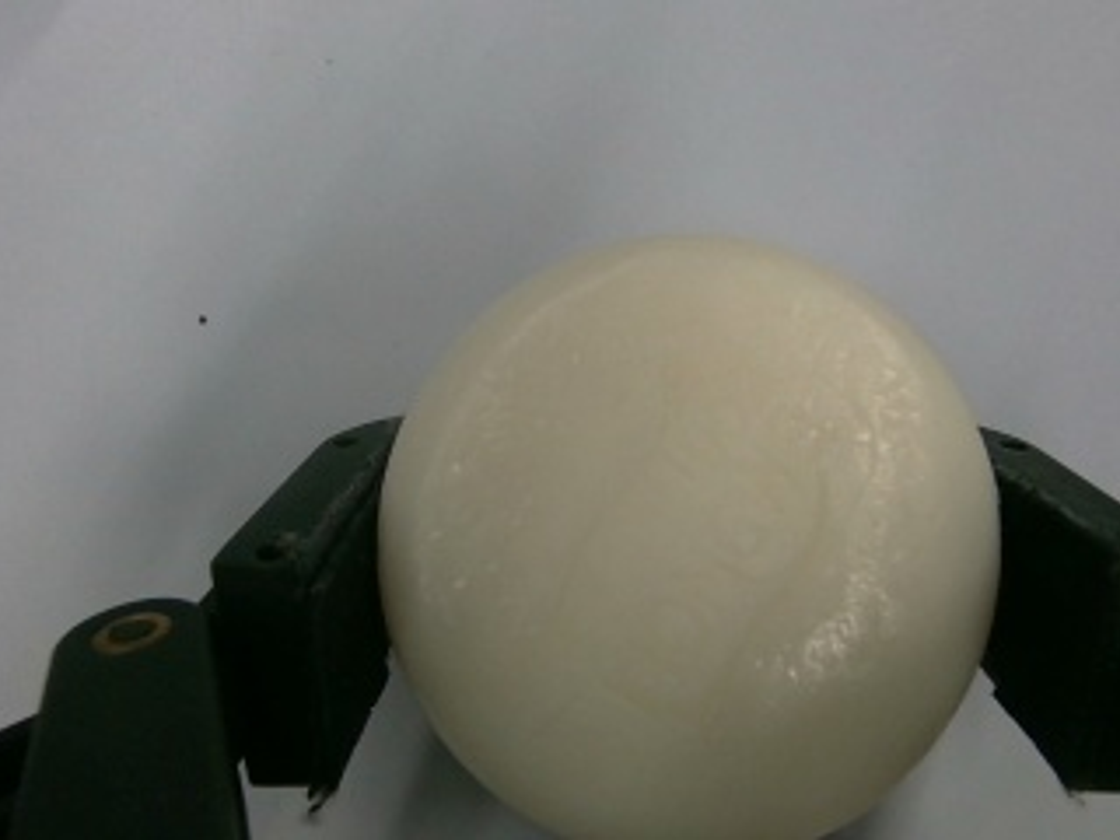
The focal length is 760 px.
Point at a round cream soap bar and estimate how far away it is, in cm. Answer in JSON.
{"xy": [691, 519], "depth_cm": 6.9}
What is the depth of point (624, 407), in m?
0.07
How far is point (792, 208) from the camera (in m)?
0.12
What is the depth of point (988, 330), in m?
0.12
